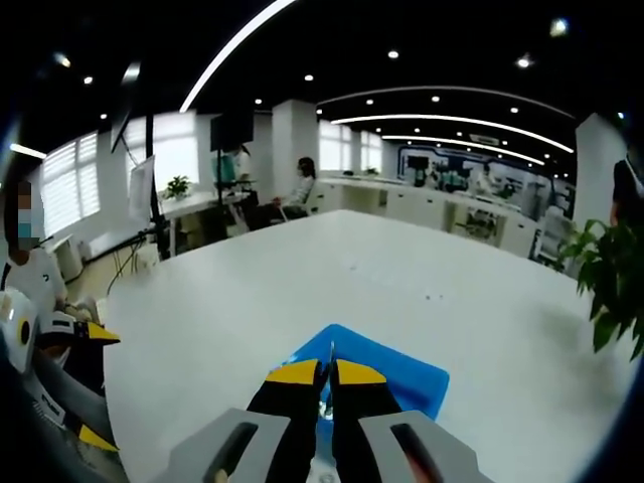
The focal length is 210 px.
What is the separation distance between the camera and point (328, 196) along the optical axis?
133.97 inches

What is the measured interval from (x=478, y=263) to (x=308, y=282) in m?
0.54

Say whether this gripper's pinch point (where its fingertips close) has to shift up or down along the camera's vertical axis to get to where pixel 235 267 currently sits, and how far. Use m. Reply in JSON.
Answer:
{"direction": "up", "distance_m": 0.035}

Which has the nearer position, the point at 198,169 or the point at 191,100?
the point at 191,100

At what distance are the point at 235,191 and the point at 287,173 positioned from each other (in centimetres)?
201.7

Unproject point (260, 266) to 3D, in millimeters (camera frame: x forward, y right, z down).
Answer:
(539, -168, 24)

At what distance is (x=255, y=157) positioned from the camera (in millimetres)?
4277

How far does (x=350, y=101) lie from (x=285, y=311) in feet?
16.78

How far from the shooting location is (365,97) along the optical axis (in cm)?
350.2

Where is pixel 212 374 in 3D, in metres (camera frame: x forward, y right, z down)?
(0.233, -0.155, 0.163)

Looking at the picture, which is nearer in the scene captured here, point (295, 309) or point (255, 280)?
point (295, 309)

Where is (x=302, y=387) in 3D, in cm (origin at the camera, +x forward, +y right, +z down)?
(7.3, -0.9, 5.2)

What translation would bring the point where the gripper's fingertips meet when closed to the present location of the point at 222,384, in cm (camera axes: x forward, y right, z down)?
(9.5, -13.8, 10.7)

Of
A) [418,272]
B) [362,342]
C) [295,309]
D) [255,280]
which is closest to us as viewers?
[362,342]

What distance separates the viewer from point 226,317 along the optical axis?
0.35 meters

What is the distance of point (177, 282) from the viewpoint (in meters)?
0.45

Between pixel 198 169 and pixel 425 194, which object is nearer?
pixel 425 194

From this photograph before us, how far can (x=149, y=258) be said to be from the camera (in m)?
0.45

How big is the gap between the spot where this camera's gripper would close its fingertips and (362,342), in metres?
0.14

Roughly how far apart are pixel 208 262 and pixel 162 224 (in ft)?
1.24

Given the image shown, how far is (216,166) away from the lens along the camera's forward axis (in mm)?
1525

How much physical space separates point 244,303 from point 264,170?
15.718 ft

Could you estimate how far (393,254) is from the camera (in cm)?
61.4

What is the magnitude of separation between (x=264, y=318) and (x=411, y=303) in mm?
281

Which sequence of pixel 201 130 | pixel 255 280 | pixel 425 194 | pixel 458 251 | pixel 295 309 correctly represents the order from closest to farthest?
1. pixel 295 309
2. pixel 255 280
3. pixel 458 251
4. pixel 425 194
5. pixel 201 130

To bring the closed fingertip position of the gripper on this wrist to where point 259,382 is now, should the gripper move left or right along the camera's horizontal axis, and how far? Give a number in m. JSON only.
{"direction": "left", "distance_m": 0.089}

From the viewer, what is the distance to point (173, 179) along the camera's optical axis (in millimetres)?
2343
